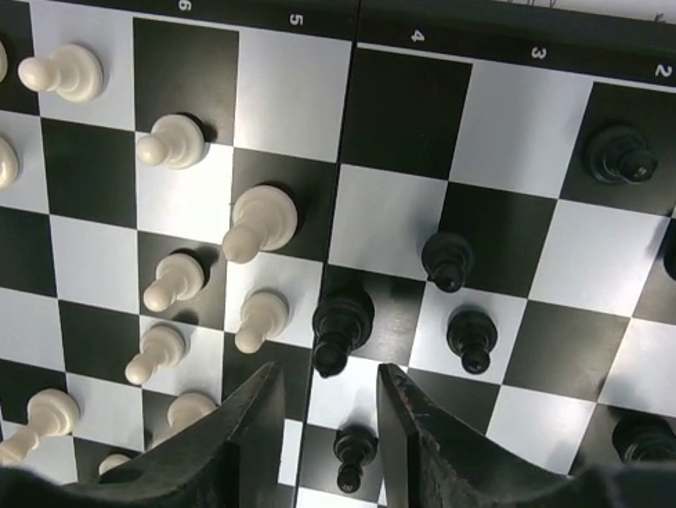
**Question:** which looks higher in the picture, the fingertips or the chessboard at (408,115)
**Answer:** the chessboard at (408,115)

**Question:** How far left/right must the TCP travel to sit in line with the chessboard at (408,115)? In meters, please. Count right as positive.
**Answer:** 0.023

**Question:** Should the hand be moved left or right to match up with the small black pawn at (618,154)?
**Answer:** right

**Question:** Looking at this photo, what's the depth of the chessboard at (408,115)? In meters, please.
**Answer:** 0.151

